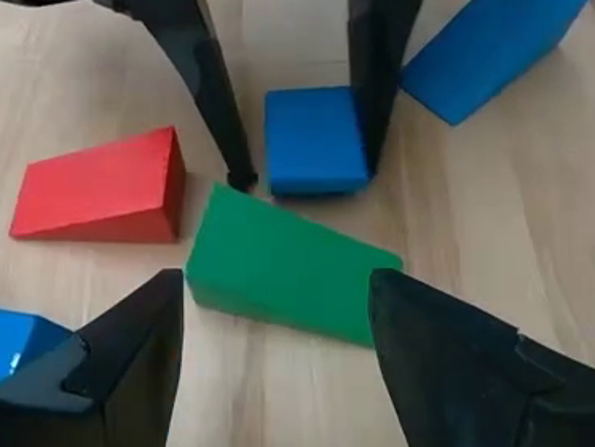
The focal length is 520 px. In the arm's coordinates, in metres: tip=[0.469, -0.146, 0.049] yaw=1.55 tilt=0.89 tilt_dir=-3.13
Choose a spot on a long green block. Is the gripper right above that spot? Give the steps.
Long green block: pixel (278, 270)
Where the gripper would land: (265, 361)
Offset right in the picture ≈ 0.004 m
Offset up in the picture ≈ 0.021 m
Picture right, in the arm's axes = (cos(yaw), sin(yaw)) = (cos(1.55), sin(1.55)) = (0.021, 1.000)
Picture up, in the arm's axes = (-sin(yaw), cos(yaw)) = (-1.000, 0.021)
Move = offset right × picture right + offset up × picture up = 0.004 × (0.021, 1.000) + 0.021 × (-1.000, 0.021) = (-0.021, 0.004) m
New position = tip + move = (0.469, -0.146) + (-0.021, 0.004) = (0.448, -0.142) m
Length of the move = √((-0.021)² + 0.004²) = 0.021 m
Lined up (within 0.02 m)? 0.021 ≥ 0.02, so no
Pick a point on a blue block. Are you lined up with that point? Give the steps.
Blue block: pixel (509, 27)
Where the gripper would land: (265, 361)
Offset right in the picture ≈ 0.091 m
Offset up in the picture ≈ 0.110 m
Picture right, in the arm's axes = (cos(yaw), sin(yaw)) = (cos(1.55), sin(1.55)) = (0.021, 1.000)
Picture up, in the arm's axes = (-sin(yaw), cos(yaw)) = (-1.000, 0.021)
Move = offset right × picture right + offset up × picture up = 0.091 × (0.021, 1.000) + 0.110 × (-1.000, 0.021) = (-0.108, 0.093) m
New position = tip + move = (0.469, -0.146) + (-0.108, 0.093) = (0.361, -0.053) m
Length of the move = √((-0.108)² + 0.093²) = 0.143 m
Lined up (within 0.02 m)? 0.143 ≥ 0.02, so no
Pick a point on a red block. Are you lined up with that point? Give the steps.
Red block: pixel (101, 193)
Where the gripper would land: (265, 361)
Offset right in the picture ≈ -0.050 m
Offset up in the picture ≈ 0.048 m
Picture right, in the arm's axes = (cos(yaw), sin(yaw)) = (cos(1.55), sin(1.55)) = (0.021, 1.000)
Picture up, in the arm's axes = (-sin(yaw), cos(yaw)) = (-1.000, 0.021)
Move = offset right × picture right + offset up × picture up = -0.050 × (0.021, 1.000) + 0.048 × (-1.000, 0.021) = (-0.049, -0.049) m
New position = tip + move = (0.469, -0.146) + (-0.049, -0.049) = (0.420, -0.195) m
Length of the move = √((-0.049)² + (-0.049)²) = 0.069 m
Lined up (within 0.02 m)? 0.069 ≥ 0.02, so no
